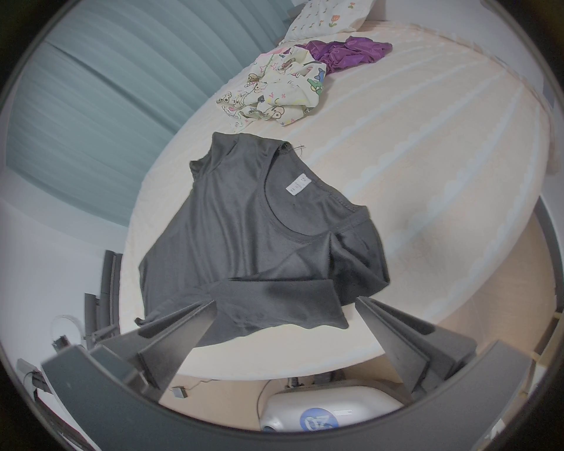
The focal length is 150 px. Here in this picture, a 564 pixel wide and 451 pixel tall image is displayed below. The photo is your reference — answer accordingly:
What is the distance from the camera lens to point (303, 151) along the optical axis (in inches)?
8.58

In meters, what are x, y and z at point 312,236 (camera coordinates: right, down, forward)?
(0.035, 0.012, 0.165)

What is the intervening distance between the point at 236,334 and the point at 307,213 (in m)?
0.18

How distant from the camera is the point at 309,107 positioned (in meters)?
0.21

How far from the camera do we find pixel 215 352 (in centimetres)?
17.7

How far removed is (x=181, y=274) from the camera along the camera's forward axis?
270 millimetres

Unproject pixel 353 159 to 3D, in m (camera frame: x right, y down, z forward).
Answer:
(0.092, -0.084, 0.174)

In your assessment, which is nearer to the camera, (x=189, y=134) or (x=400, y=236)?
(x=400, y=236)

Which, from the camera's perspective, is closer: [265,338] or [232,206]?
[265,338]

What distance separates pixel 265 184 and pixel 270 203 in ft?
0.12

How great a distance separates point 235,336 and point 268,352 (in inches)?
1.93

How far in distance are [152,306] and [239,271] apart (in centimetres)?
35.3

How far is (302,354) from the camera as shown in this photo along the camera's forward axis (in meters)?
0.13

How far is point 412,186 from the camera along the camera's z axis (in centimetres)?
12.8

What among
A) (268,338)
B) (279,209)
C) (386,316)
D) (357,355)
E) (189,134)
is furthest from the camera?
(189,134)

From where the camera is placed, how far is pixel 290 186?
20.7 centimetres

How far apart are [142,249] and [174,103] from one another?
4.360 ft

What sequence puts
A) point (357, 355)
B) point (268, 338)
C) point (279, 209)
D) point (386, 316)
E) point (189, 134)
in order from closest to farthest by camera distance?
point (386, 316) < point (357, 355) < point (268, 338) < point (279, 209) < point (189, 134)

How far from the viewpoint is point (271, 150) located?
0.760 feet

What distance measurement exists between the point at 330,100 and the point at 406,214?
0.25m

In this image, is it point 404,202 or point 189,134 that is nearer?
point 404,202

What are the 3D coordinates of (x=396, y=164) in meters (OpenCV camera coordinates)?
(0.133, -0.071, 0.143)

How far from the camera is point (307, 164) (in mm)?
207
